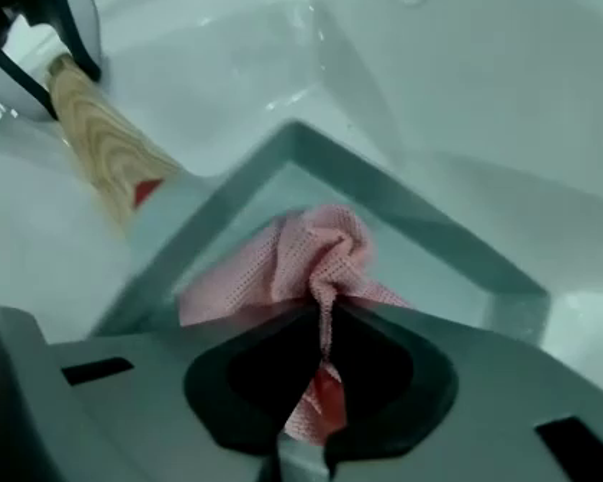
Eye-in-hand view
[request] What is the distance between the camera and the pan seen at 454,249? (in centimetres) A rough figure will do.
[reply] ~12 cm.
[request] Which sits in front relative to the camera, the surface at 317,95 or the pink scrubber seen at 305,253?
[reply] The pink scrubber seen at 305,253.
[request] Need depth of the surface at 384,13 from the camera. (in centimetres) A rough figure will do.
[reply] ~9 cm.
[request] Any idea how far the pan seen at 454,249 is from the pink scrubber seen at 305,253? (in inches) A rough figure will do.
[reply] ~4 in.
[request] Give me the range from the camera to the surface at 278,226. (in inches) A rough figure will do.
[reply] ~5 in.
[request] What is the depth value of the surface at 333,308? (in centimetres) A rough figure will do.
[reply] ~11 cm.
